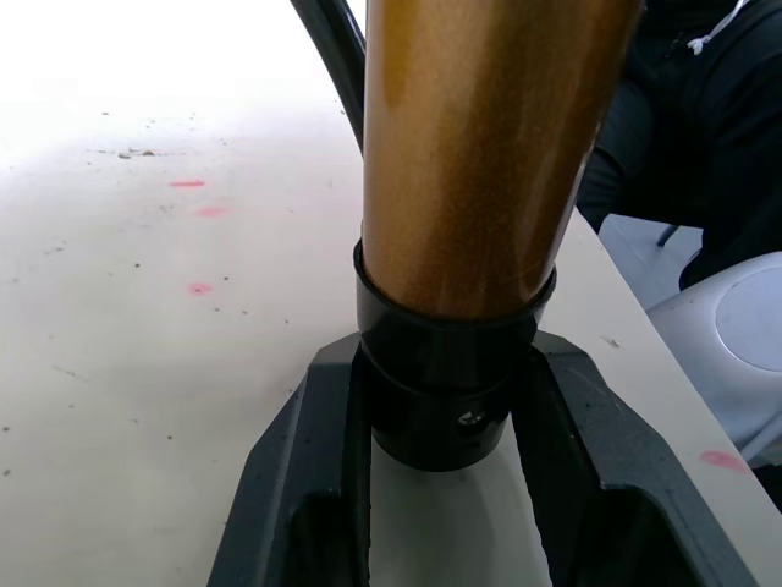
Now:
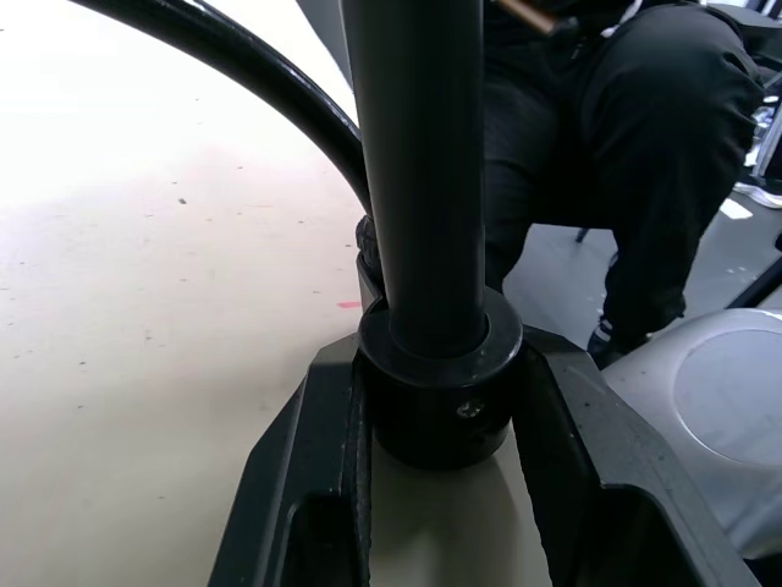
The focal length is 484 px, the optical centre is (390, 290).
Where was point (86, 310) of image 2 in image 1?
[283, 156]
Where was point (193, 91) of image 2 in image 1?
hidden
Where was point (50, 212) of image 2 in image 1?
[250, 103]
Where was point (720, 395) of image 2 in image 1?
[758, 319]
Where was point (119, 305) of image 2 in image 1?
[304, 156]
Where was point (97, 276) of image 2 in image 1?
[287, 140]
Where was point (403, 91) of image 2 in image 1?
moved
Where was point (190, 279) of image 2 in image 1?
[348, 147]
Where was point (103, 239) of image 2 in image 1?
[287, 121]
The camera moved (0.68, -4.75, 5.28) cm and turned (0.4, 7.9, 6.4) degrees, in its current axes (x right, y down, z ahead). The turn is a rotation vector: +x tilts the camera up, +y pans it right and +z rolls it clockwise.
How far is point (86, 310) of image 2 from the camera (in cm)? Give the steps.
Match in image 1: (283, 156)
Lens distortion: small
With the camera's turn undone = (283, 156) rotated by (-0.4, -7.9, -6.4) degrees = (196, 171)
Disparity in y = 171 - 310 = -139 px
Pixels from centre = 171 - 290 = -119 px
Depth = (focal length * move down - pixels from centre * move ahead) / disparity = (484 * (-4.75) - (-119) * 5.28) / (-139) = (-2299 - (-628.32)) / (-139) = -1670.68 / (-139) = 12.0 cm
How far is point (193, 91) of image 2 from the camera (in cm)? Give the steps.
Match in image 1: hidden, so can't triangulate
Depth ≈ 22.4 cm
